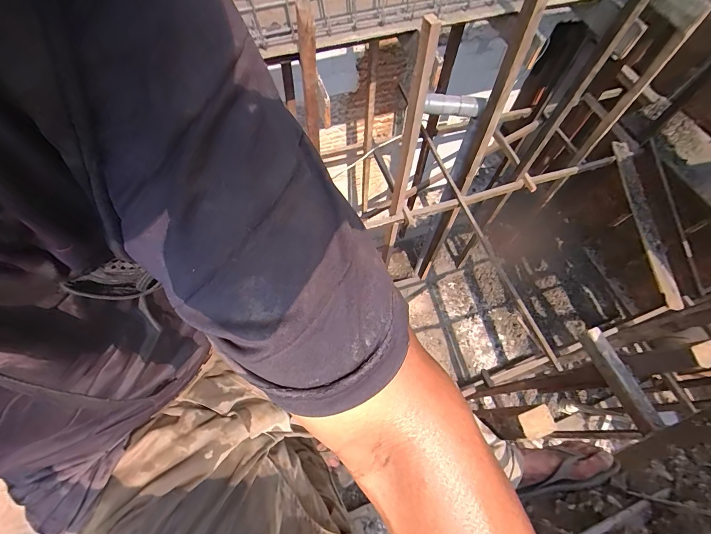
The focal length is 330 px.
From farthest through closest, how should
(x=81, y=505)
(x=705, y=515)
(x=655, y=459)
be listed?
(x=655, y=459), (x=705, y=515), (x=81, y=505)

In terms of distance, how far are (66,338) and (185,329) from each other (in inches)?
4.41

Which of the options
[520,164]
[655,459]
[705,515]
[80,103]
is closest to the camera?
[80,103]

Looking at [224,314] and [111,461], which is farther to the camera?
[111,461]

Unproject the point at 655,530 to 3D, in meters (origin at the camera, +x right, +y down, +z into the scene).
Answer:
(0.511, 0.448, 0.564)

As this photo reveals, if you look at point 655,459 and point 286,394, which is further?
point 655,459

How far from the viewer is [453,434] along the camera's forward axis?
159 mm

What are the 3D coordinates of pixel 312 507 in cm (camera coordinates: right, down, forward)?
(-4.9, 27.3, 37.6)

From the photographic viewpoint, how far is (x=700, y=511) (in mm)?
542

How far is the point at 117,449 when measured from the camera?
1.015 feet

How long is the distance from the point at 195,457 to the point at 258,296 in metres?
0.284

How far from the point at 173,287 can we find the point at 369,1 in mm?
1664

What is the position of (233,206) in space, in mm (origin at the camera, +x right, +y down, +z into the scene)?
(-44, -22, 120)

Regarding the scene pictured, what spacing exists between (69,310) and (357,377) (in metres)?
0.191

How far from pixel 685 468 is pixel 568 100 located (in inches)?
78.98

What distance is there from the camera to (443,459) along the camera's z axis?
156mm

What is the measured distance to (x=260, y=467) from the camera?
0.357 meters

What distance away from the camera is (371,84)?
201.0 cm

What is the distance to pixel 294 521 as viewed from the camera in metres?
0.349

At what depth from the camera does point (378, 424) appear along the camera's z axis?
0.501 ft

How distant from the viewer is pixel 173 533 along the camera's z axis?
0.308 meters

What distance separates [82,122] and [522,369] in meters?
2.399

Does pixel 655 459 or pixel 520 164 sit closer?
pixel 655 459
